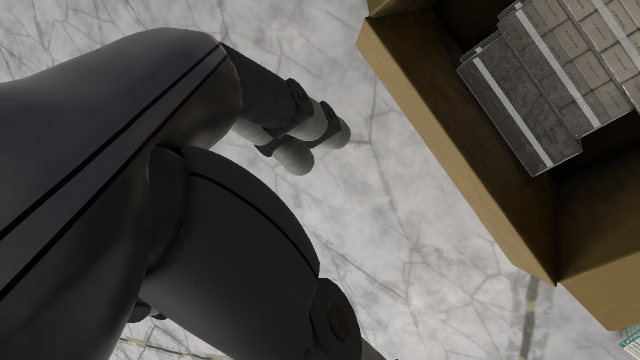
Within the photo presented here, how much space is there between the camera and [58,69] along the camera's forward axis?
8.0 centimetres

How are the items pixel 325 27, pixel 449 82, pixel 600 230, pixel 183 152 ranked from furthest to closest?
pixel 325 27, pixel 449 82, pixel 600 230, pixel 183 152

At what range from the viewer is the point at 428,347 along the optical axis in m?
1.12

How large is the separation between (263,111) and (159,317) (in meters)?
0.07

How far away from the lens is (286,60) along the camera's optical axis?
101.3 cm

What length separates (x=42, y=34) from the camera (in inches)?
51.02

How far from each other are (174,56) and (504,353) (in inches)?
43.91

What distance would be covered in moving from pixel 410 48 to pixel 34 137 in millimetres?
614

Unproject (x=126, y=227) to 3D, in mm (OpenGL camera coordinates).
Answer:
(-26, -6, -63)

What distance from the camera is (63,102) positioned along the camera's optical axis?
0.215ft

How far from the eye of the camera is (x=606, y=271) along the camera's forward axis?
1.808 ft

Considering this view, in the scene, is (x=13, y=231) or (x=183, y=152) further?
(x=183, y=152)

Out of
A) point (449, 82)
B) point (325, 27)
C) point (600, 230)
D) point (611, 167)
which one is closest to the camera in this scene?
point (600, 230)

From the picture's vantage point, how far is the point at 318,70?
99.0cm

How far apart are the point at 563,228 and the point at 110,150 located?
737 mm

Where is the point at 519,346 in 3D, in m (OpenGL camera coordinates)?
(0.430, -0.358, -1.019)

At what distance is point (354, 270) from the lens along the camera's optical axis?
113.2 cm

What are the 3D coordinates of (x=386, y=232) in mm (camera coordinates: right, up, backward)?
(149, -117, -1058)

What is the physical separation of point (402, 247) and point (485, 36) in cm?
47.3

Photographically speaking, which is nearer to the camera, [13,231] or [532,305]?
[13,231]

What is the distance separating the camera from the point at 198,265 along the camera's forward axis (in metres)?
0.08

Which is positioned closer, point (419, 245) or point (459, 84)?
point (459, 84)

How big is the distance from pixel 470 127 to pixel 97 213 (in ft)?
2.09
